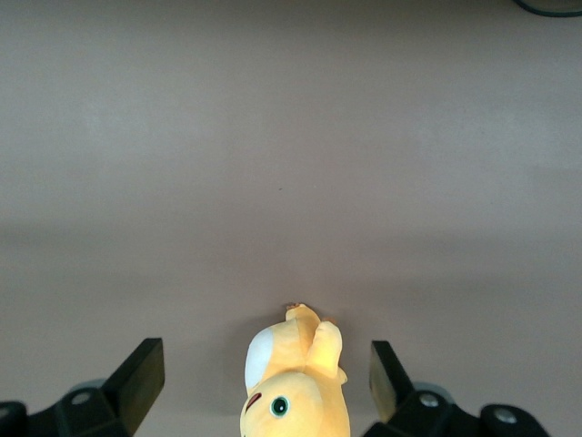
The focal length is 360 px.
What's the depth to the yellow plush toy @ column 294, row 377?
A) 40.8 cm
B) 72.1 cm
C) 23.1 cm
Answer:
A)
